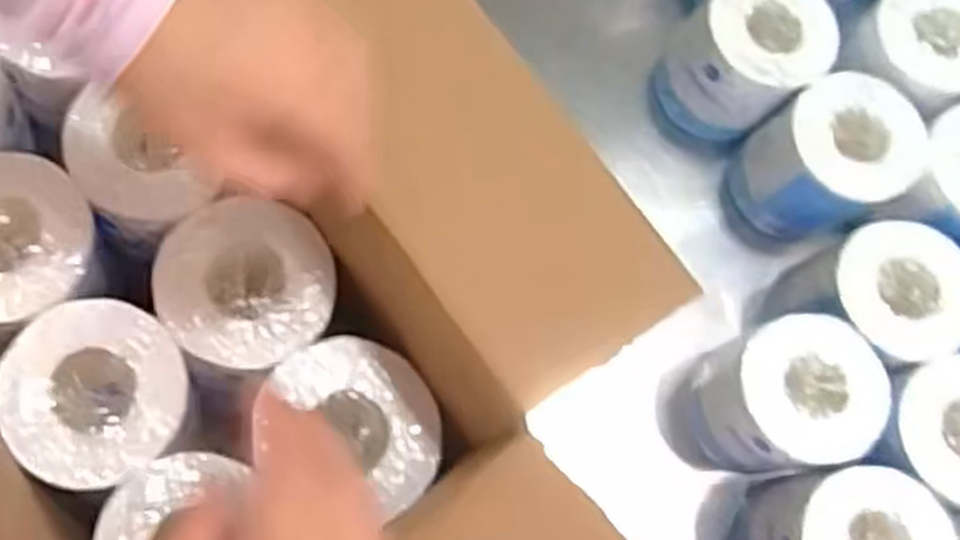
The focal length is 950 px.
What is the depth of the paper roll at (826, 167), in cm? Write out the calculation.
Opposite edges: (728, 207), (915, 108)
Actual size: about 16.7 cm
Size in pixels = sqrt((915 - 728)^2 + (207 - 108)^2) = 212 px
Depth = focal length * actual size / size in pixels = 950 * 16.7 / 212 = 74.8 cm
